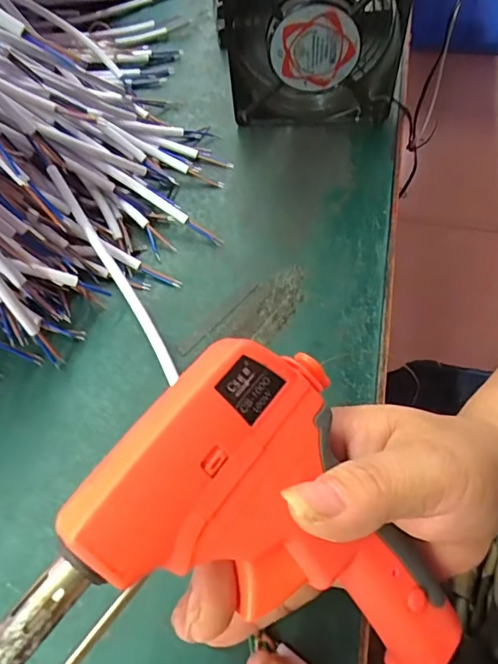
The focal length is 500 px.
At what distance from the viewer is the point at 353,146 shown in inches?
14.60

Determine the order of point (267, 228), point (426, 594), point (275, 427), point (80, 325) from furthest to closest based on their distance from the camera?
point (267, 228) > point (80, 325) > point (426, 594) > point (275, 427)

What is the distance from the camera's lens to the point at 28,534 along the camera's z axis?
0.25m

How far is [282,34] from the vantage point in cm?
32.4

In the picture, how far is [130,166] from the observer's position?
0.33 m

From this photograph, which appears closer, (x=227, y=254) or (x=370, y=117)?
(x=227, y=254)

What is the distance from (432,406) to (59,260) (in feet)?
1.07

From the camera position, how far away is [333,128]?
0.39 metres

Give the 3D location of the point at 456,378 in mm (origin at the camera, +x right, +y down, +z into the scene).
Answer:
(185, 41, 443)

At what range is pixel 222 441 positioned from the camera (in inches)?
6.26

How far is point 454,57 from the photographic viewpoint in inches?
57.22

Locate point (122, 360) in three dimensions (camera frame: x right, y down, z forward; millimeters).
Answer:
(-74, 16, 295)

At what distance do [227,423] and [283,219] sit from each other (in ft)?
0.70

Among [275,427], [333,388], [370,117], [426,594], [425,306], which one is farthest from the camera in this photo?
[425,306]

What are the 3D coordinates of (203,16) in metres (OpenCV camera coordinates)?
(-0.044, -0.304, 0.467)

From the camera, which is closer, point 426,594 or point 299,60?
point 426,594

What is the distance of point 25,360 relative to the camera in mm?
294

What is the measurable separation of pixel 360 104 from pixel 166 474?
1.076 feet

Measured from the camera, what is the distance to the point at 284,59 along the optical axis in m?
0.34

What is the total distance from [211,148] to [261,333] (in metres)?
0.17

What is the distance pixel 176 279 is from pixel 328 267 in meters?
0.10

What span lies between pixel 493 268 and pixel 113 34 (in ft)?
3.78

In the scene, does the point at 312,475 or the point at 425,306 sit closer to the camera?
the point at 312,475
